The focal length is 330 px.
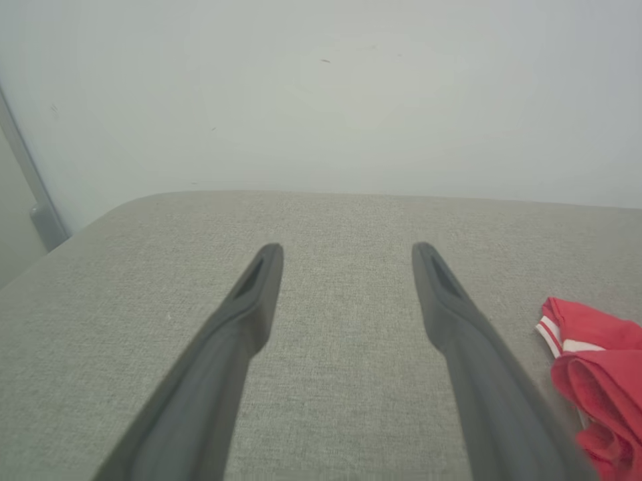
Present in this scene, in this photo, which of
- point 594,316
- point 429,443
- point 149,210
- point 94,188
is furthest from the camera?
point 94,188

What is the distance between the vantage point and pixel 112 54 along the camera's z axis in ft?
1.92

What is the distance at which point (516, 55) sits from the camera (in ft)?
1.57

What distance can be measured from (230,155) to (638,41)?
72.4cm

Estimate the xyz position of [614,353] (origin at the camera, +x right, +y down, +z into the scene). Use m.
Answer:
(0.171, 0.067, 0.171)

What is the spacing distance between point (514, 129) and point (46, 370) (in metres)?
0.67

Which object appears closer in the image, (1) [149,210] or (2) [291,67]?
(1) [149,210]

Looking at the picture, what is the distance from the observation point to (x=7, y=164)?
68.8 centimetres

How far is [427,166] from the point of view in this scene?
59.5 cm

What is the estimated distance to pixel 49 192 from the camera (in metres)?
0.78

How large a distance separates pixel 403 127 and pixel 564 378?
480 millimetres

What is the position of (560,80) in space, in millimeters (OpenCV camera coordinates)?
(394, -266, 485)

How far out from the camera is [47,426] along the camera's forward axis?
0.690 feet

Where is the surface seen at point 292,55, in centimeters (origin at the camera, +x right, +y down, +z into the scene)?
(-4.7, -30.6, 53.6)

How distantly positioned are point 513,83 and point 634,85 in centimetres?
20.5

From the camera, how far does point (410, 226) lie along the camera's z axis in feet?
1.22

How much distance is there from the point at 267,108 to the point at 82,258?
0.37 meters

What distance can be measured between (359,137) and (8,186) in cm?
70.7

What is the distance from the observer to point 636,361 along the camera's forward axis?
0.538ft

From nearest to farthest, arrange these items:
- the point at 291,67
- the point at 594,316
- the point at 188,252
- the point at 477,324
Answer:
the point at 477,324 < the point at 594,316 < the point at 188,252 < the point at 291,67

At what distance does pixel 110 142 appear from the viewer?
0.68 m

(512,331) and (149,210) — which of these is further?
(149,210)

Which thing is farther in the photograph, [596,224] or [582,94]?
[582,94]
